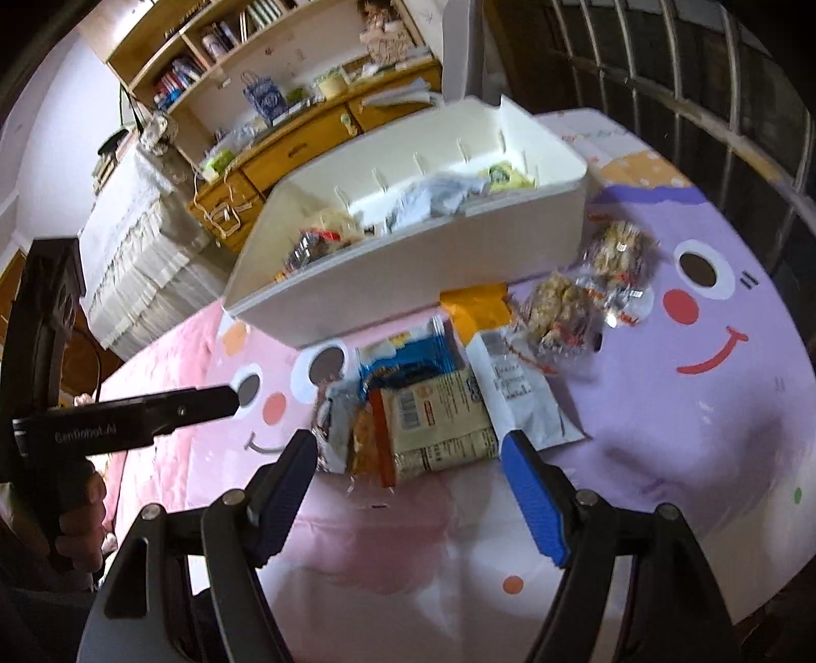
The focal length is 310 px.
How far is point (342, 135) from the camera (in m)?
0.912
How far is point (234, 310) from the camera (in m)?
0.237
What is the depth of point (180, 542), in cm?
5.8
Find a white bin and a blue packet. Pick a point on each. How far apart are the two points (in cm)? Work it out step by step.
White bin: at (523, 233), depth ~ 19.1 cm
Blue packet: at (414, 355), depth ~ 22.2 cm
Difference across the image ~ 11.0 cm
Depth difference = 22.2 - 19.1 = 3.1 cm
Distance = sqrt(difference across the image**2 + depth difference**2) = sqrt(11.0**2 + 3.1**2) = 11.4 cm
